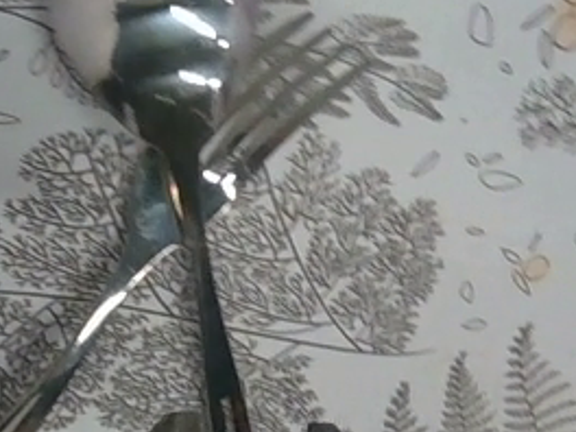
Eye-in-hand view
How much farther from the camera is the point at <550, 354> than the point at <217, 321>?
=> 45mm
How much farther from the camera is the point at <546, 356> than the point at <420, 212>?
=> 40mm
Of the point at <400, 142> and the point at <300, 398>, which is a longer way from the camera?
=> the point at <300, 398>
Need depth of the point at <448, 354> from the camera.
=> 232mm
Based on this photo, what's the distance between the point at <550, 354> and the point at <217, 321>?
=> 104mm
